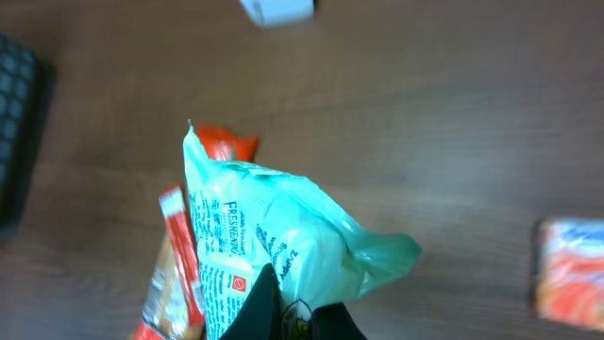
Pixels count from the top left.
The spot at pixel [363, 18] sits 35.8 cm from the camera.
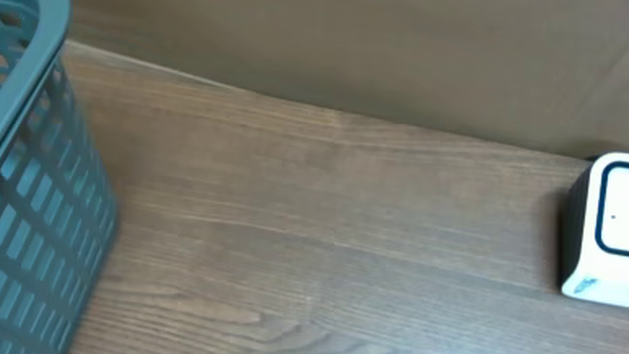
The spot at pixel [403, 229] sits 55.9 cm from the camera.
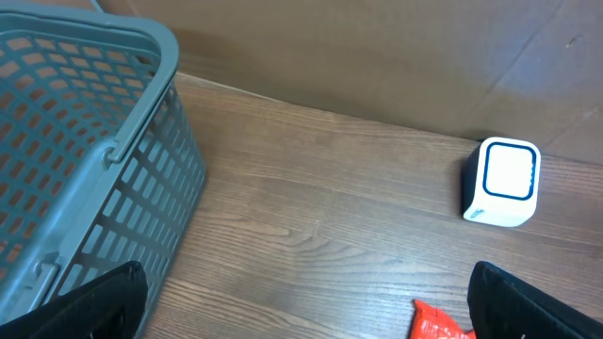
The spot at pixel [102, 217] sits 28.7 cm from the camera.
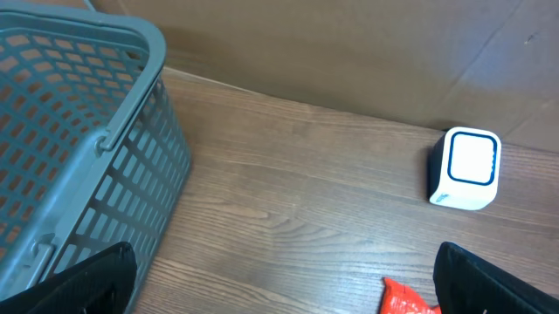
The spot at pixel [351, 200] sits 52.5 cm from the camera.
